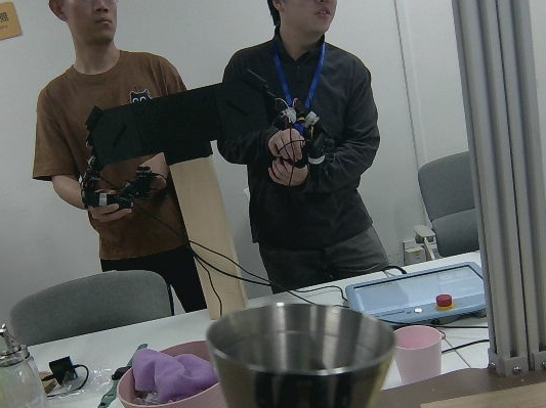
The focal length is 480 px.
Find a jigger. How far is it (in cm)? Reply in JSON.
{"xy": [275, 370], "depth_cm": 16.8}
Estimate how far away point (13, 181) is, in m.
2.36
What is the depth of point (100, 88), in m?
1.53
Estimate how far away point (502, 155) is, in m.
0.47
